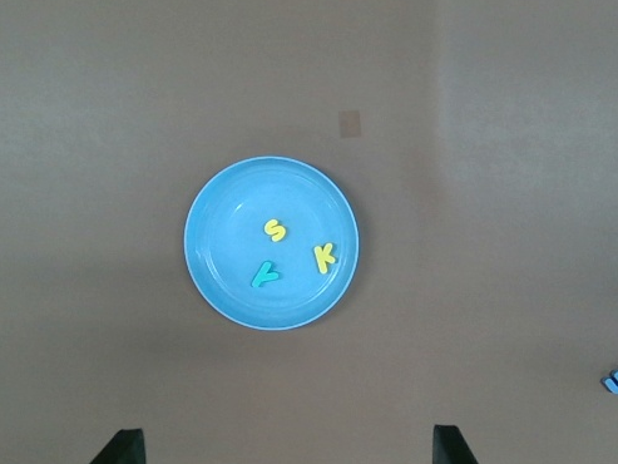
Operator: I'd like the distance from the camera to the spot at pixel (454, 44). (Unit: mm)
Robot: About 544 mm.
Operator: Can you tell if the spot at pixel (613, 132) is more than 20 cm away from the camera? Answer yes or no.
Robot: Yes.
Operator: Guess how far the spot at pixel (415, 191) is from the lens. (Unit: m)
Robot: Around 0.559 m.
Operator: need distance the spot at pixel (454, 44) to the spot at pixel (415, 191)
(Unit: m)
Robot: About 0.167 m.
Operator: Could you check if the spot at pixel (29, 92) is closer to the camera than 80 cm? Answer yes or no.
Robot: Yes.
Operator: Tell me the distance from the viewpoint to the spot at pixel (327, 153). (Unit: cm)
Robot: The spot at pixel (327, 153) sits about 56.2 cm away.
